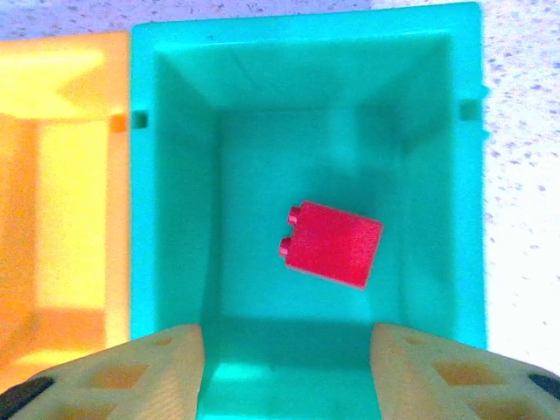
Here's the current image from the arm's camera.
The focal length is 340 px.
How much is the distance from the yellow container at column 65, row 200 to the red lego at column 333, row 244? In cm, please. 16.7
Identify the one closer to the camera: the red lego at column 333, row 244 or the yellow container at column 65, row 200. red lego
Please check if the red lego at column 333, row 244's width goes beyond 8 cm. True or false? false
